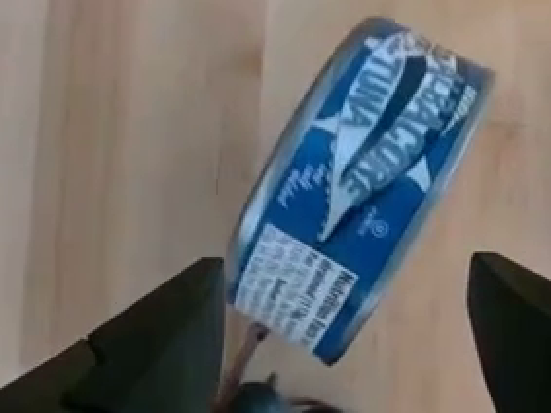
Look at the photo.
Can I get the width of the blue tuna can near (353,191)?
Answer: 32 millimeters
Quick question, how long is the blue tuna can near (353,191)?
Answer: 74 millimeters
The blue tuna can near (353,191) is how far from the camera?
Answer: 126 millimeters
